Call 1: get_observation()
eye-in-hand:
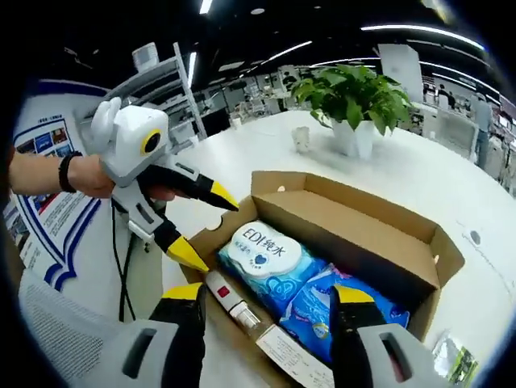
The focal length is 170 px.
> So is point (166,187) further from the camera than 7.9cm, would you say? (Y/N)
Y
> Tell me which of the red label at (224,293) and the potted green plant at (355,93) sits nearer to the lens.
red label
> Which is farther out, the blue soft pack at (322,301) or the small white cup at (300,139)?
small white cup
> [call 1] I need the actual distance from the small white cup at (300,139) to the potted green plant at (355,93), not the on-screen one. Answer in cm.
26.6
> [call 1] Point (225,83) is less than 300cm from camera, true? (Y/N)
N
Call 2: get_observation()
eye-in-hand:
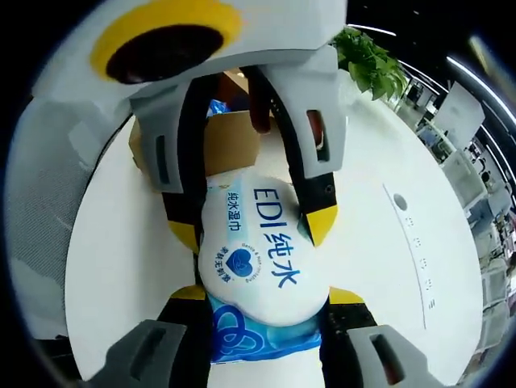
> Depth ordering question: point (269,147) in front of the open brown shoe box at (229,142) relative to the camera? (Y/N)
N
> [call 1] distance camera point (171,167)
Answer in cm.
18.0
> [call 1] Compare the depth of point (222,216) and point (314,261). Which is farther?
point (222,216)
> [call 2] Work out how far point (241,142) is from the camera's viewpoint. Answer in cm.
19.5
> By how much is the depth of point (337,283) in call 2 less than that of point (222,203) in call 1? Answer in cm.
5.1
